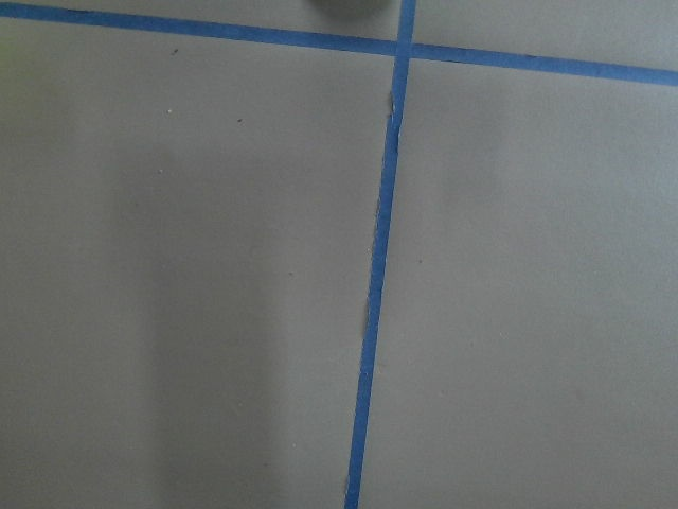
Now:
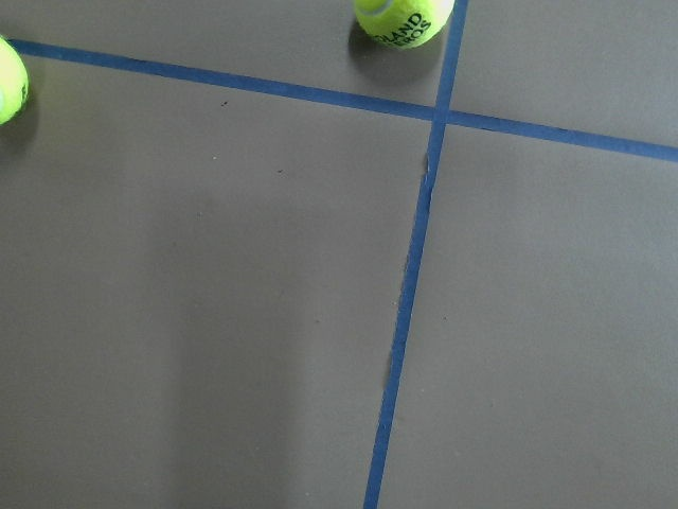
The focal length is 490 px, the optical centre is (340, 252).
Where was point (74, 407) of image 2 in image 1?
[51, 378]
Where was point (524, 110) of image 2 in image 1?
[491, 38]
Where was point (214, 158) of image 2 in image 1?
[169, 111]
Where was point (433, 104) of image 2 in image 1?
[395, 38]
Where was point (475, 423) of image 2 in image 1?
[456, 364]
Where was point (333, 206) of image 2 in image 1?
[297, 153]
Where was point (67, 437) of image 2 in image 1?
[47, 408]
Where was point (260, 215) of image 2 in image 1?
[222, 169]
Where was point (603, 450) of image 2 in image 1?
[584, 380]
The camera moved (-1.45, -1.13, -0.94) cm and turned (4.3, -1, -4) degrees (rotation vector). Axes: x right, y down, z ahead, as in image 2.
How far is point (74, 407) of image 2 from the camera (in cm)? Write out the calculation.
Match in image 1: (51, 378)
Lens distortion: small
Corrected for the turn = (51, 378) rotated by (-4.3, 1, 4) degrees = (47, 396)
Parallax in x = 47 - 74 = -27 px
Pixels from centre = 47 - 340 = -293 px
Depth = (focal length * move right - pixels from centre * move ahead) / parallax = (490 * (-1.45) - (-293) * (-0.94)) / (-27) = (-710.5 - 275.42) / (-27) = -985.92 / (-27) = 36.5 cm
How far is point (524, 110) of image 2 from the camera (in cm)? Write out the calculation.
Match in image 1: (491, 38)
Lens distortion: small
Corrected for the turn = (491, 38) rotated by (-4.3, 1, 4) degrees = (509, 90)
Parallax in y = 90 - 110 = -20 px
Pixels from centre = 90 - 252 = -162 px
Depth = (focal length * move down - pixels from centre * move ahead) / parallax = (490 * (-1.13) - (-162) * (-0.94)) / (-20) = (-553.7 - 152.28) / (-20) = -705.98 / (-20) = 35.3 cm
